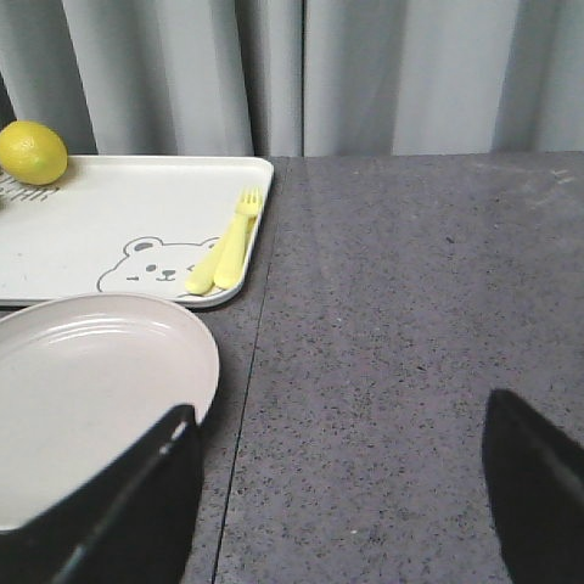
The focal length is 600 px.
The plate seen at (61,402) lies at roughly 0.413 meters from the camera.
Measured against the claw, the plate seen at (61,402) lies left.
